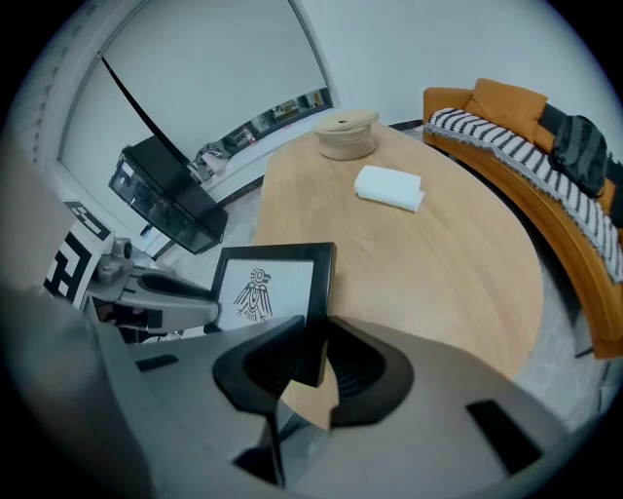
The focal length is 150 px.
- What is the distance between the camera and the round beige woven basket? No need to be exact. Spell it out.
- Two hundred seventy-eight millimetres.
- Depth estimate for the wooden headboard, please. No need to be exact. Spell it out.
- Wooden headboard not found.
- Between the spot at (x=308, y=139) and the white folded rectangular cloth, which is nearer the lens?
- The white folded rectangular cloth.
